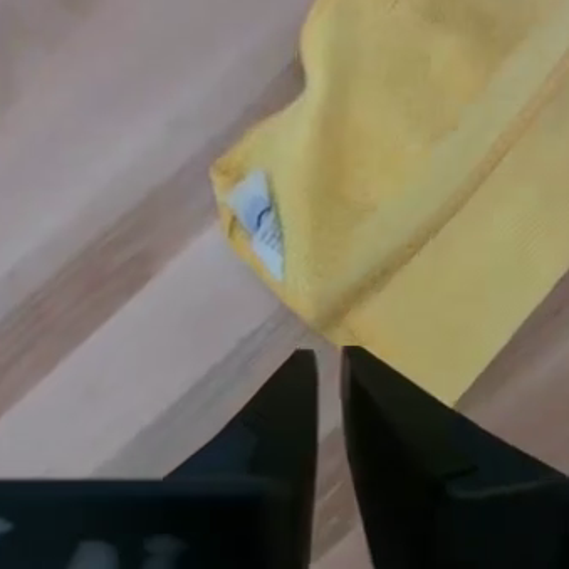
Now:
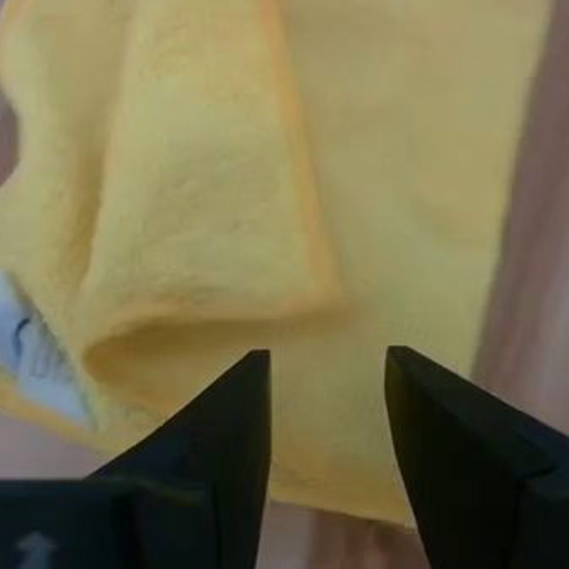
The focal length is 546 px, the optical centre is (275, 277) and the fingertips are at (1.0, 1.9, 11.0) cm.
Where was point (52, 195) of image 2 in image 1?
[312, 142]
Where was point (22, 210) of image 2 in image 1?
[290, 143]
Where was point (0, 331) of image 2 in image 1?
[252, 209]
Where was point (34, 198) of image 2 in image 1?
[300, 139]
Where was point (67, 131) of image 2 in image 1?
[331, 102]
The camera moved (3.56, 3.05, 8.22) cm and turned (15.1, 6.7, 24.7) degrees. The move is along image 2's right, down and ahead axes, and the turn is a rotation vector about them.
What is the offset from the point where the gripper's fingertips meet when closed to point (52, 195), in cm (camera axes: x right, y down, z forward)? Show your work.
In image 1: (312, 142)
Lens distortion: small
Corrected for the turn = (312, 142) rotated by (-15.1, -6.7, -24.7) degrees = (221, 295)
Parallax in x = 221 − 52 = 169 px
Pixels from centre = 221 − 275 = -54 px
Depth = (focal length × move right − pixels from centre × move ahead) / parallax = (546 × 3.56 − (-54) × 8.22) / 169 = (1943.76 − (-443.88)) / 169 = 2387.64 / 169 = 14.1 cm
Right of the camera = (x − centre x) × depth / focal length = (52 − 275) × 14.1 / 546 = -5.8 cm
Down from the camera = (y − centre y) × depth / focal length = (195 − 277) × 14.1 / 546 = -2.1 cm
Offset = (right, down, depth) − fingertips = (-5.8, -2.1, 14.1) − (1.0, 1.9, 11.0) = (-6.8, -4.0, 3.1) cm
Is that point where the fingertips would close? no
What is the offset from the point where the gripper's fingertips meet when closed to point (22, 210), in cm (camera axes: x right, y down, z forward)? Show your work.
In image 1: (290, 143)
Lens distortion: small
Corrected for the turn = (290, 143) rotated by (-15.1, -6.7, -24.7) degrees = (202, 304)
Parallax in x = 202 − 22 = 180 px
Pixels from centre = 202 − 275 = -73 px
Depth = (focal length × move right − pixels from centre × move ahead) / parallax = (546 × 3.56 − (-73) × 8.22) / 180 = (1943.76 − (-600.06)) / 180 = 2543.82 / 180 = 14.1 cm
Right of the camera = (x − centre x) × depth / focal length = (22 − 275) × 14.1 / 546 = -6.5 cm
Down from the camera = (y − centre y) × depth / focal length = (210 − 277) × 14.1 / 546 = -1.7 cm
Offset = (right, down, depth) − fingertips = (-6.5, -1.7, 14.1) − (1.0, 1.9, 11.0) = (-7.5, -3.6, 3.1) cm
Is that point where the fingertips would close? no
